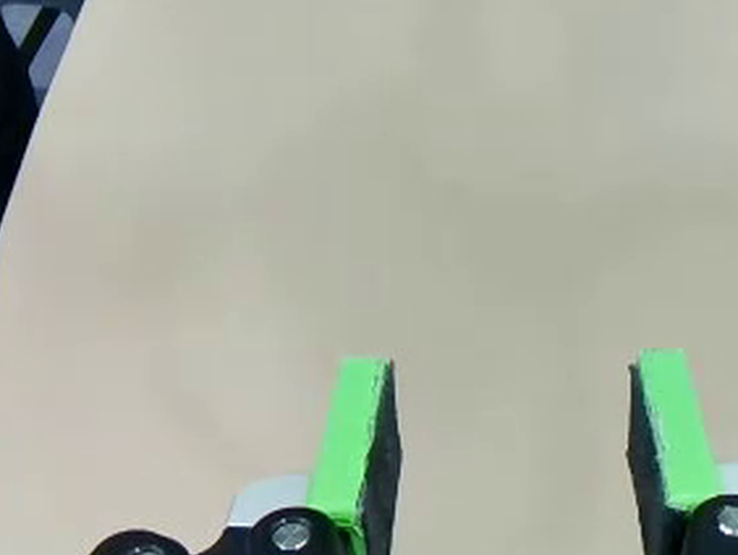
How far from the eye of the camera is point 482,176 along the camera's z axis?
0.50m

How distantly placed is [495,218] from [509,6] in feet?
0.49

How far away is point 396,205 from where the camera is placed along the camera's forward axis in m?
0.50

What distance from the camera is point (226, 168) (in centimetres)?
53.1

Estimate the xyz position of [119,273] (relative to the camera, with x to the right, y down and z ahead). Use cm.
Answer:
(-13.7, 0.0, 50.9)

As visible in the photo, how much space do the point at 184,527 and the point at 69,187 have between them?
21.6 centimetres

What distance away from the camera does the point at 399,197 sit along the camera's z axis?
1.660 feet

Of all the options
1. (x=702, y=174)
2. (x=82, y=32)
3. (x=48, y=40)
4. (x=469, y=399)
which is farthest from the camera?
(x=48, y=40)

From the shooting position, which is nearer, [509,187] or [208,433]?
[208,433]

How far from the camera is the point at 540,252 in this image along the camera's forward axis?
1.568 feet

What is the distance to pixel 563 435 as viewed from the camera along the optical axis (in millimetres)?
433

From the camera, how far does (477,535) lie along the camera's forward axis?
418mm

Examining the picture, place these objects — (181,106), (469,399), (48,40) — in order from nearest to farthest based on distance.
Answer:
(469,399)
(181,106)
(48,40)

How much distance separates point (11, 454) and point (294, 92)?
25.9 cm

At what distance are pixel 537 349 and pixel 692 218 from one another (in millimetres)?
109

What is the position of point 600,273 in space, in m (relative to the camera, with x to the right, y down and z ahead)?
(0.116, -0.001, 0.468)

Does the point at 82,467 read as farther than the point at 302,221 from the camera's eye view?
No

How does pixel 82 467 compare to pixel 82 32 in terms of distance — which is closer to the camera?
pixel 82 467

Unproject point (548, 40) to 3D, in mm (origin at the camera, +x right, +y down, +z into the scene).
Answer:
(105, -139, 542)

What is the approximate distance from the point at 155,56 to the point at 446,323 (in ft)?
0.86

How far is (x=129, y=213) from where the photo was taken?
52.7 cm

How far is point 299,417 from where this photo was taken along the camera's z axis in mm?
457

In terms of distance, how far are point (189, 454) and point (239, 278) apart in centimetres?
9.7
